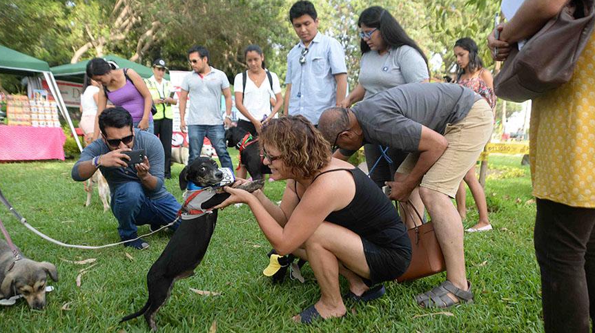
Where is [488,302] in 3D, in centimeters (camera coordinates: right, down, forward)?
(118, 84, 236)

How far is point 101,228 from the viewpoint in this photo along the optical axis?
410 centimetres

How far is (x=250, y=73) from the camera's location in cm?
525

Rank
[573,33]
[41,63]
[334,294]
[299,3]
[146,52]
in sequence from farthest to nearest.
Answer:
[146,52], [41,63], [299,3], [334,294], [573,33]

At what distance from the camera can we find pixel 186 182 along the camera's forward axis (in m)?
2.37

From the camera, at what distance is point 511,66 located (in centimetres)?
139

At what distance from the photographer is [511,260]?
302 cm

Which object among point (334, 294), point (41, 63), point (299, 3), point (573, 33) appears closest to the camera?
point (573, 33)

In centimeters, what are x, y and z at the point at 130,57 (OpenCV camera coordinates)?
(-864, -561, 1978)

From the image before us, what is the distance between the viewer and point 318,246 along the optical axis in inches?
85.7

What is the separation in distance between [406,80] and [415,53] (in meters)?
0.22

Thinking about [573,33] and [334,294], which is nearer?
[573,33]

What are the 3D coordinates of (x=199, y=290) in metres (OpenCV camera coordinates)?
(-0.66, 0.84, 2.61)

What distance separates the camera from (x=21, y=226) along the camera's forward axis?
13.7ft

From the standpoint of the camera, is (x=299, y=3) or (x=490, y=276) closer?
(x=490, y=276)

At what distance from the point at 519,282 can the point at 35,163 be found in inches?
407

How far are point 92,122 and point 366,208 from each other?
16.8ft

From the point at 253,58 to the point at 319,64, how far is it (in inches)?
56.7

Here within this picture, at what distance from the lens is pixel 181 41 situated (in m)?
18.4

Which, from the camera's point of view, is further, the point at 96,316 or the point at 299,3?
the point at 299,3

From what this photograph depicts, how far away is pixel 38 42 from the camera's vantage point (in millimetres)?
13921

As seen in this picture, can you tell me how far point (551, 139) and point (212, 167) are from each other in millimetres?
1622

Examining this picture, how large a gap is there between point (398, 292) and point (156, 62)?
233 inches
